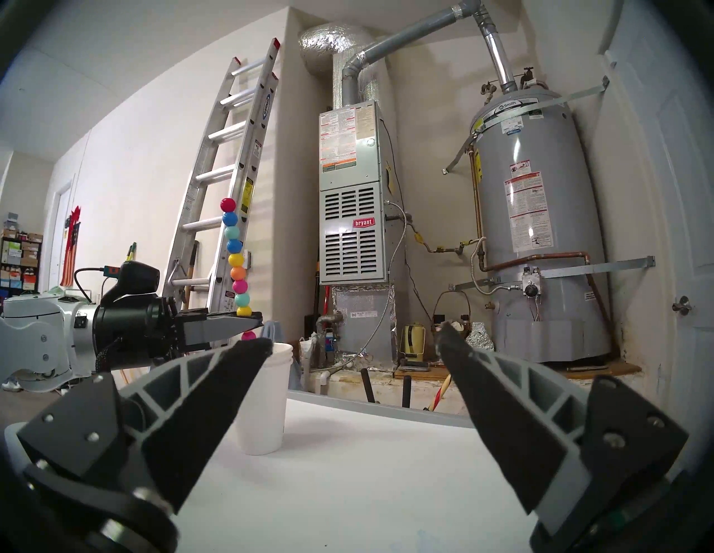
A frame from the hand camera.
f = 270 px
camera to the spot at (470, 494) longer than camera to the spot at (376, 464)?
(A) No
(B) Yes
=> (A) No
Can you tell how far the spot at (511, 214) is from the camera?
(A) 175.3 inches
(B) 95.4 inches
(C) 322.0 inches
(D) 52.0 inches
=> (D) 52.0 inches
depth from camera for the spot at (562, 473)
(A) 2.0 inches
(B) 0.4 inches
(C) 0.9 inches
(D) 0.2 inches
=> (A) 2.0 inches
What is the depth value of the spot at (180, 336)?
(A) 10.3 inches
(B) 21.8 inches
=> (A) 10.3 inches
